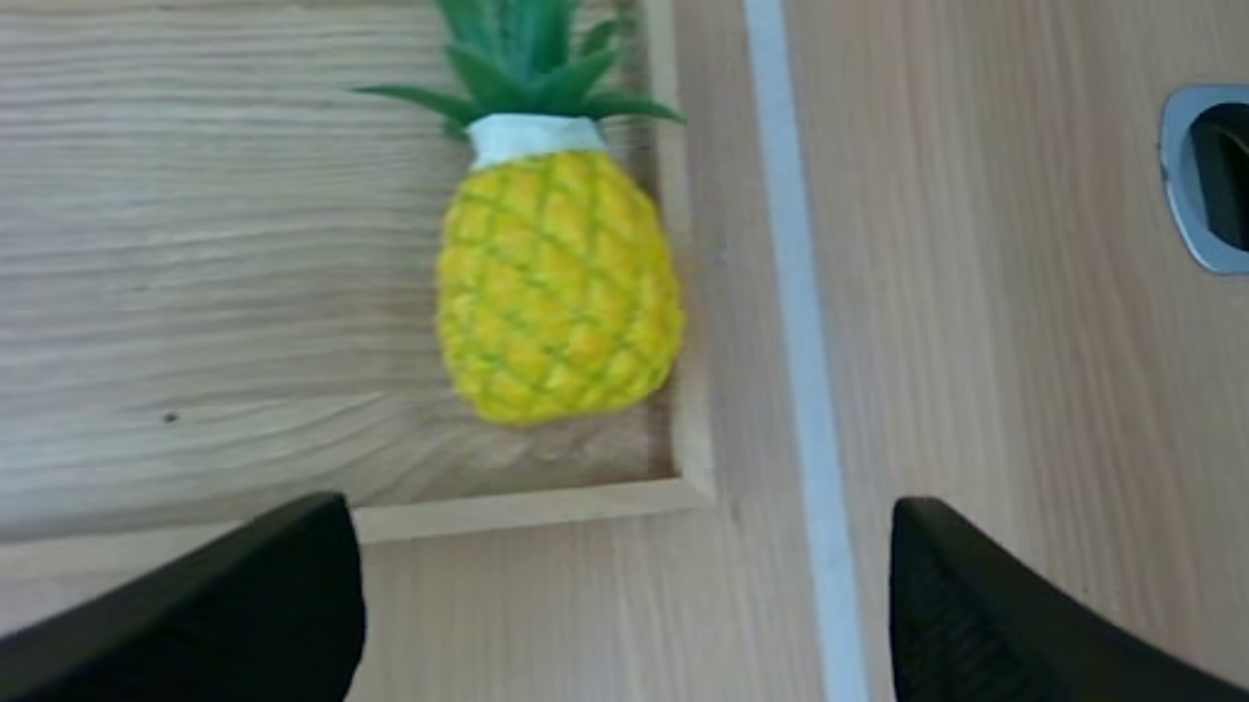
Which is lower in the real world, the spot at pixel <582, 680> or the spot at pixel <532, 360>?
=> spot at pixel <582, 680>
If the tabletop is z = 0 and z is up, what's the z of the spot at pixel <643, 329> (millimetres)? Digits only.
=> 63
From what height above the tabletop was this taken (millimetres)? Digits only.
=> 273
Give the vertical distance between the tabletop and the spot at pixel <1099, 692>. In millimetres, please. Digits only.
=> 208
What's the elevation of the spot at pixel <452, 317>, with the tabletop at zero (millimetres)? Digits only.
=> 52
